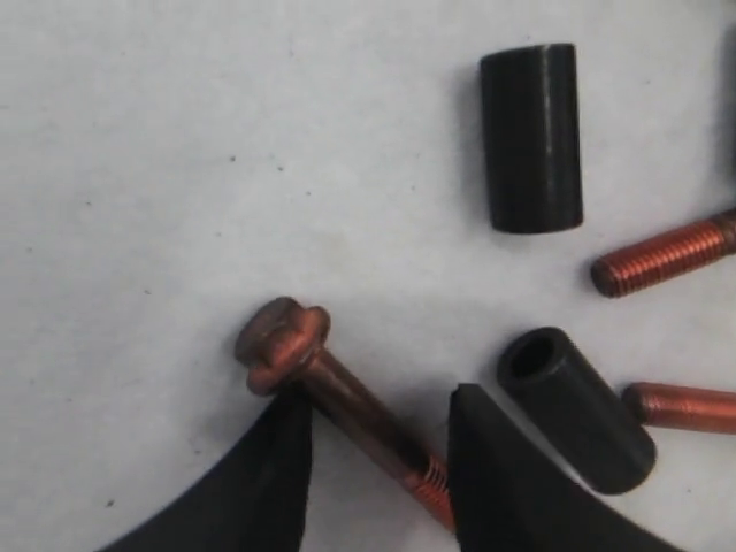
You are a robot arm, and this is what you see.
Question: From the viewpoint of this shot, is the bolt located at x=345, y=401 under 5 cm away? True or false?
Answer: false

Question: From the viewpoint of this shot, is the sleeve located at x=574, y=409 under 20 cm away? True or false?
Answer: true

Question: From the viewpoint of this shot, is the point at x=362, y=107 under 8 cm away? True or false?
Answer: false

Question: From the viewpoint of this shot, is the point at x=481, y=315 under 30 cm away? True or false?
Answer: true

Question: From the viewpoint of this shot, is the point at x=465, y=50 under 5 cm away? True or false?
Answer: false

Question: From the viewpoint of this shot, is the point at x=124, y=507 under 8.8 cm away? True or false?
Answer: false

